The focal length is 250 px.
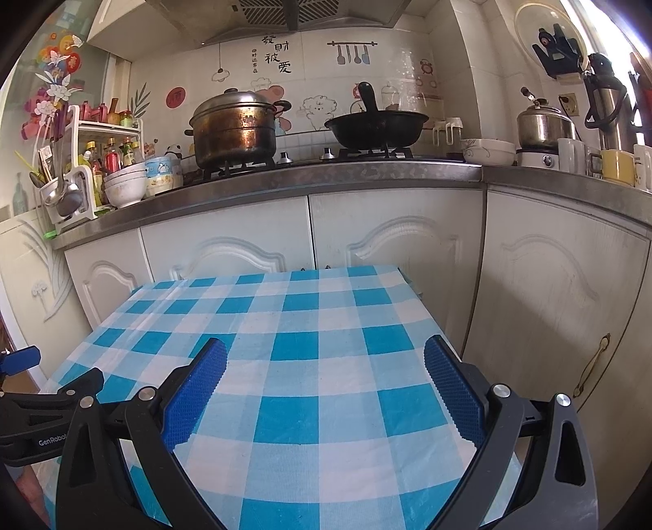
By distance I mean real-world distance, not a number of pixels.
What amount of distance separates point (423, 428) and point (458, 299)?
1.613 ft

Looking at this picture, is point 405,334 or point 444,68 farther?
point 444,68

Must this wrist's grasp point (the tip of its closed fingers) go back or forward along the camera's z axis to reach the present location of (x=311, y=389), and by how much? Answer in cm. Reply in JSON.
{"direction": "forward", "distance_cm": 9.9}

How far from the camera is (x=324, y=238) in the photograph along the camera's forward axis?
1.667 feet

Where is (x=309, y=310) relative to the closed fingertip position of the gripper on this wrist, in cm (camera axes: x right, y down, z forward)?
(-2.9, 2.4, 24.5)

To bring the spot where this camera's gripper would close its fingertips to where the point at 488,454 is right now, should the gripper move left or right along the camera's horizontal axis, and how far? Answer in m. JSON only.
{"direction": "right", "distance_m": 0.039}

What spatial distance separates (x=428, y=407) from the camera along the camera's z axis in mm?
192

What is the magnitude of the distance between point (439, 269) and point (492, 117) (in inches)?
25.30

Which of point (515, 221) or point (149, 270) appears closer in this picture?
point (515, 221)

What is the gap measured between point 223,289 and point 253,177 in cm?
21.9

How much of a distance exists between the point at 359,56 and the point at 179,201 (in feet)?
3.02

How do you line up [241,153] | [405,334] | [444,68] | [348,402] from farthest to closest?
1. [444,68]
2. [241,153]
3. [405,334]
4. [348,402]

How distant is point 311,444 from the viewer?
0.553ft

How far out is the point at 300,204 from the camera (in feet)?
1.57

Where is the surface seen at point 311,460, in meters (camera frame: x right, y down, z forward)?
(-0.013, 0.149, 0.154)

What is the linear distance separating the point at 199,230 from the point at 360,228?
1.114 ft

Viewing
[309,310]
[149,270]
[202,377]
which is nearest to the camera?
[202,377]

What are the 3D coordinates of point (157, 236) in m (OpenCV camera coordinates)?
(-0.389, -0.076, 0.477)

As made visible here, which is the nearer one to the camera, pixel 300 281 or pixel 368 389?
pixel 368 389

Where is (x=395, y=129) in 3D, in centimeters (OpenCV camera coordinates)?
(17.6, -36.9, 56.8)

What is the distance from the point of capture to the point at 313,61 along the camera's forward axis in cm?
75.9

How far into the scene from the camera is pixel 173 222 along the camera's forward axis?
0.47 m

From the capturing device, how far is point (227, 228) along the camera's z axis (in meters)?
0.49

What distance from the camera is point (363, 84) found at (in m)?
0.37

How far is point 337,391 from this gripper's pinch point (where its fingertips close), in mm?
126

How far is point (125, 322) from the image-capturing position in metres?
0.34

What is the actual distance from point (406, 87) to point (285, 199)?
0.83 metres
